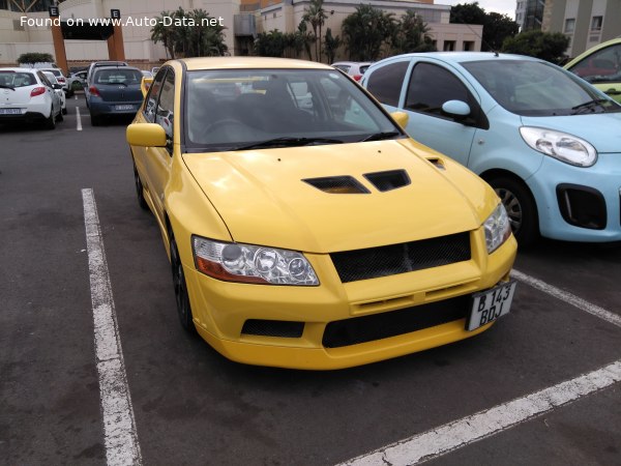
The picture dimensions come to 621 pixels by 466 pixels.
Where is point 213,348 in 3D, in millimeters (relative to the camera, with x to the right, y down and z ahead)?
(-509, 607, 2660)

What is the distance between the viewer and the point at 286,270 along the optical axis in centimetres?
230

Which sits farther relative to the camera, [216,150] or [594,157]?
[594,157]

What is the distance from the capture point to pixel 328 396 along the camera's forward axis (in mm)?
2482

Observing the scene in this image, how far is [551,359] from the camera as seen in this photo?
9.12ft

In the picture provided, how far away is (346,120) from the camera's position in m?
3.67

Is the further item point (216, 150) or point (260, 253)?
point (216, 150)

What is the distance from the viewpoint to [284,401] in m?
2.45

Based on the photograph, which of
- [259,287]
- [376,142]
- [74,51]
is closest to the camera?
[259,287]

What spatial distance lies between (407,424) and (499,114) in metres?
3.02

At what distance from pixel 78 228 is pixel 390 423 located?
3.96 meters

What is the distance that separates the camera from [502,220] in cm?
288

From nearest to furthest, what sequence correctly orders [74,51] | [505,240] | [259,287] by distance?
[259,287], [505,240], [74,51]

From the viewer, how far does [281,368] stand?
2527mm

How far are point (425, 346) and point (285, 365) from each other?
71 centimetres

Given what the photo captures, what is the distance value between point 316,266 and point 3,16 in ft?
243

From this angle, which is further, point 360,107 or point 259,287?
point 360,107

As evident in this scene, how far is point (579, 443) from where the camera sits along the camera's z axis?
7.14 ft

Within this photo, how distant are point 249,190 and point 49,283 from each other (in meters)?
2.09

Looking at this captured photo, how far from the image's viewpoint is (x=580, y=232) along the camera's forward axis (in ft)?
12.7

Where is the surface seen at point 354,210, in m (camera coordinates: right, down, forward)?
(0.22, -0.11, 2.49)

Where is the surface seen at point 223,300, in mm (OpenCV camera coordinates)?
(-398, 309, 2305)

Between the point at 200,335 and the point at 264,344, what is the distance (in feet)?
1.64
